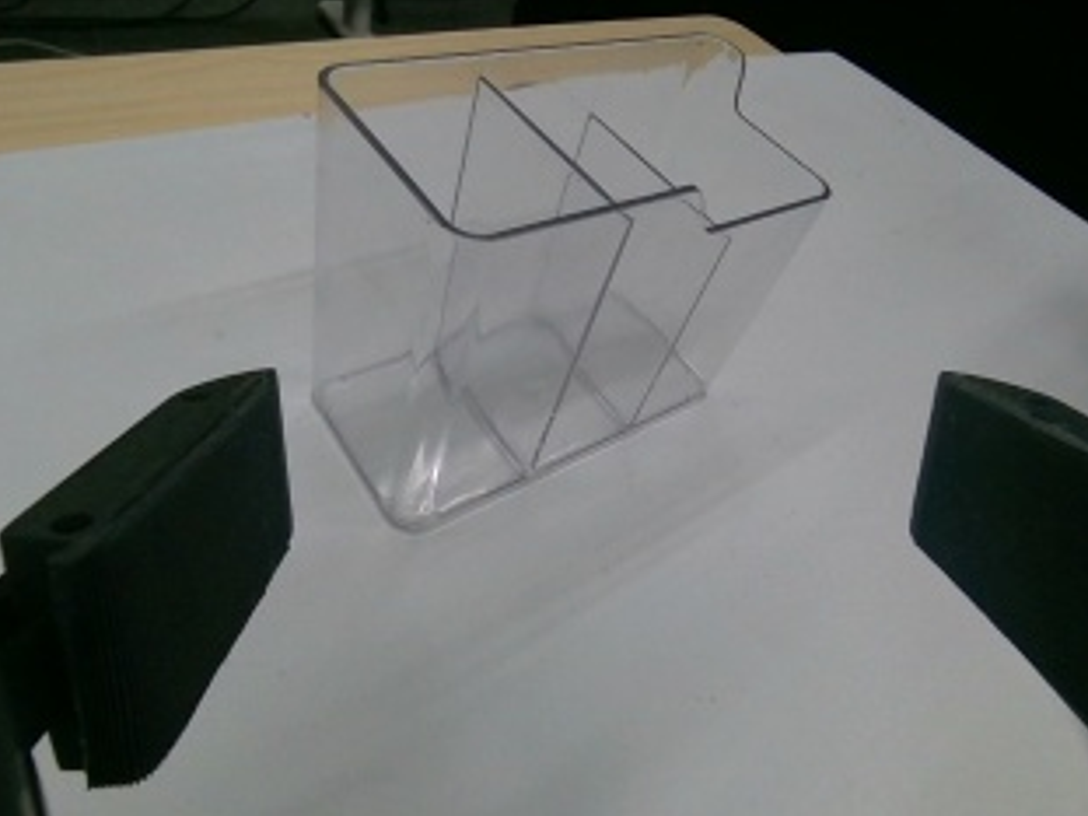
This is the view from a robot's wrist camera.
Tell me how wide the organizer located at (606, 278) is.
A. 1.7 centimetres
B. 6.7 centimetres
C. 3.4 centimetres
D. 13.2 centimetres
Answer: D
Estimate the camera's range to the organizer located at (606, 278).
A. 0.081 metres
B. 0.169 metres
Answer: B
